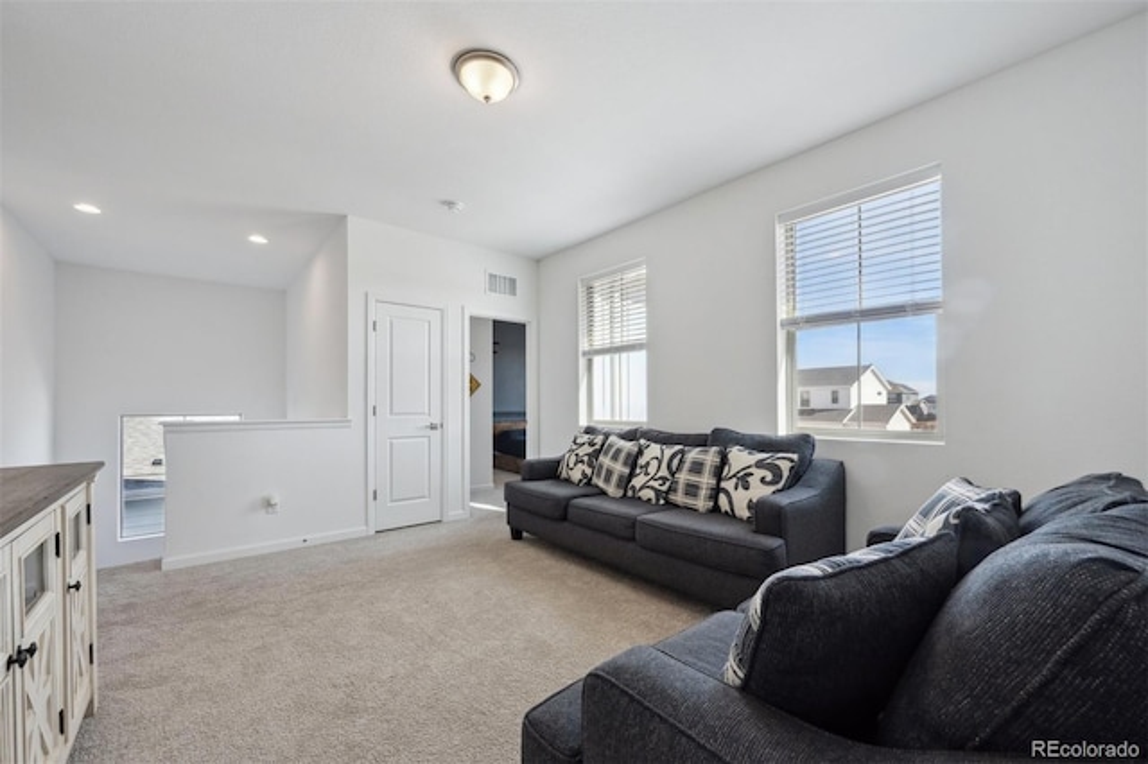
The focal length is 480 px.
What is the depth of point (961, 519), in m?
1.085
